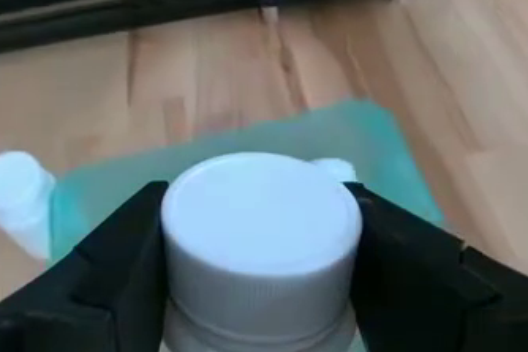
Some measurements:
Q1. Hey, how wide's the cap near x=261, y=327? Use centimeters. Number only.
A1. 3.1

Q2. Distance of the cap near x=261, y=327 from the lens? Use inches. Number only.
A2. 3.2

